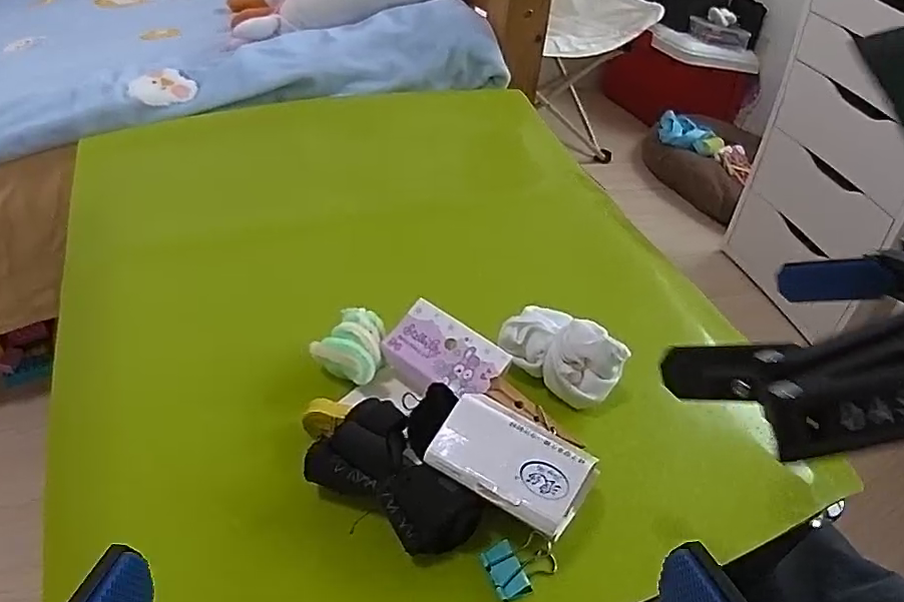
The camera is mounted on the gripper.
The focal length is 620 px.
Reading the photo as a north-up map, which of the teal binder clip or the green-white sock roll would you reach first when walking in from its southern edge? The teal binder clip.
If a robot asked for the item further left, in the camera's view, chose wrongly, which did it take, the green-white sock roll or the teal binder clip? The teal binder clip.
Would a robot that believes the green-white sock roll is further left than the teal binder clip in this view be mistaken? No.
